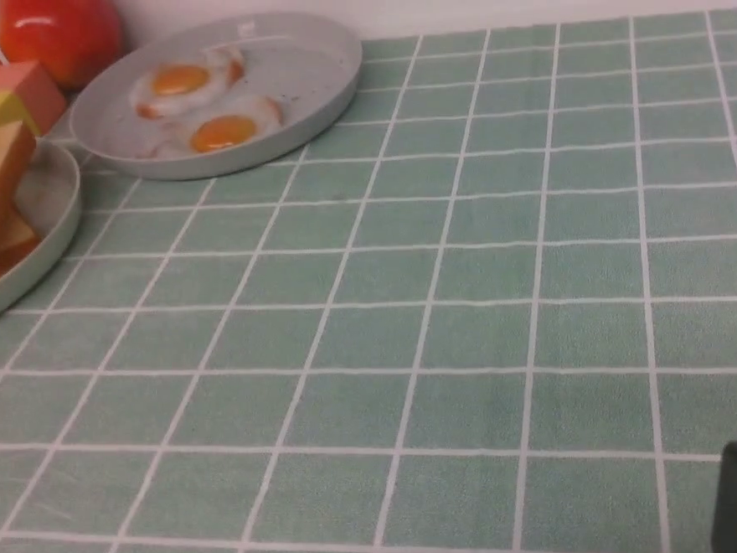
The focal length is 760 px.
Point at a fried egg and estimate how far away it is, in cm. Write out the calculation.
Pixel: (187, 85)
Opposite edges: (129, 103), (243, 65)
Size in pixels = √((243 − 129)² + (103 − 65)²) = 120 px
True size ≈ 7.9 cm
Distance = focal length × true size / size in pixels = 760 × 7.9 / 120 = 50.0 cm
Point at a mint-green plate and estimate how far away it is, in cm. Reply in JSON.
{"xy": [48, 189], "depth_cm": 44.1}
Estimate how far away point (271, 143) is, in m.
0.437
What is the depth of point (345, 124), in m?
0.470
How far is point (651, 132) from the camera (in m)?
0.416
